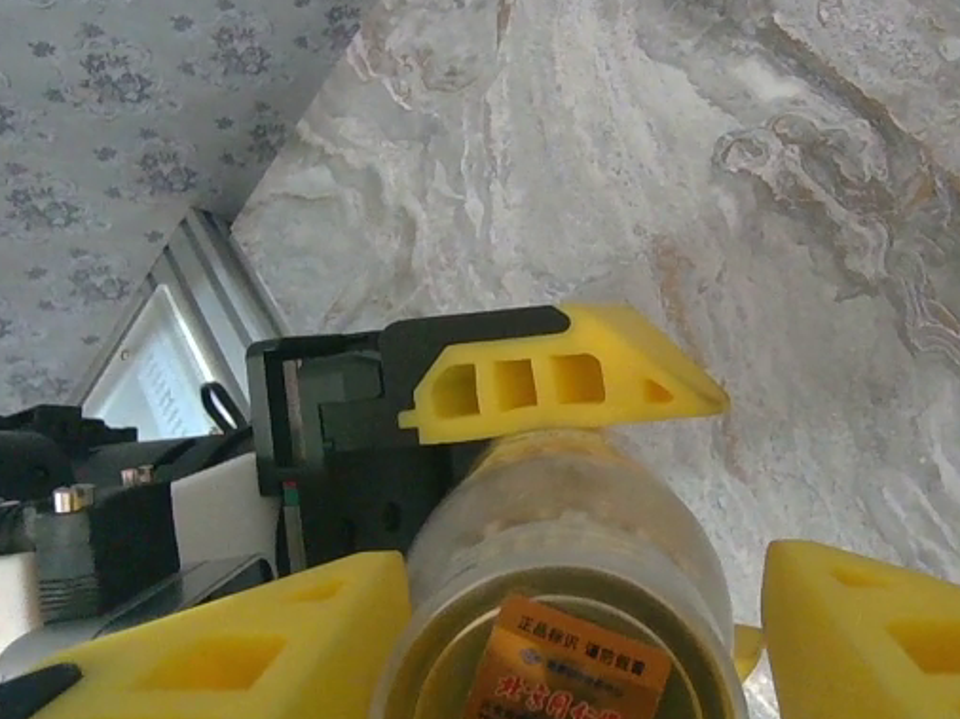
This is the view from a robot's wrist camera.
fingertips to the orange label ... 16mm.
